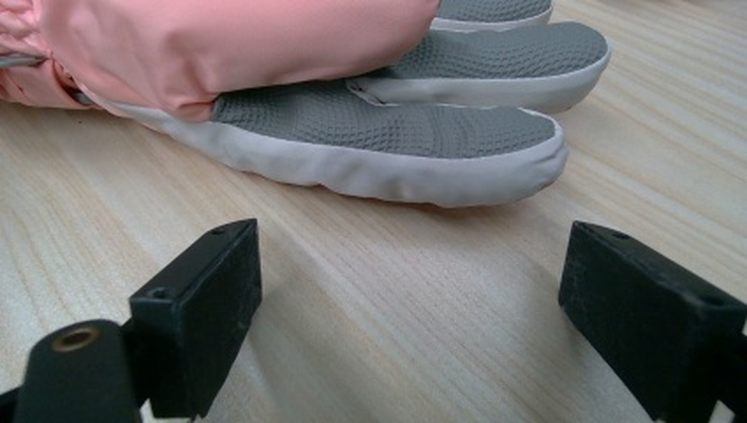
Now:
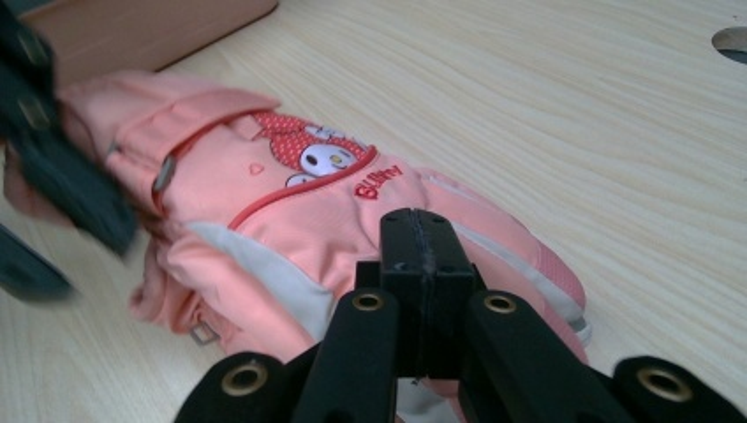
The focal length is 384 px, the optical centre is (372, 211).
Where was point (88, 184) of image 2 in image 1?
out of view
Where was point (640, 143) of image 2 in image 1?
out of view
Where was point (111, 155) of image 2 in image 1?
out of view
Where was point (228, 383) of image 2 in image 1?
on the gripper
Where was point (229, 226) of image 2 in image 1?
out of view
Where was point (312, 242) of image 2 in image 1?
out of view
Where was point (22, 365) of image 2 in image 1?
out of view
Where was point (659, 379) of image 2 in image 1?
on the gripper
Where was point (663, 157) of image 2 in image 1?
out of view
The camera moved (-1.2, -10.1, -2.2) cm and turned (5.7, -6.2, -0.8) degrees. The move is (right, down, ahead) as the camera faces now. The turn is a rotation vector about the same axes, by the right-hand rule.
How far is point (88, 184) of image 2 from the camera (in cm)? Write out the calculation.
Same point in image 1: out of view, so can't triangulate
Depth: about 9.5 cm
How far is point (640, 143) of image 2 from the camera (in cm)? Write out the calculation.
Same point in image 1: out of view, so can't triangulate
Depth: about 22.6 cm
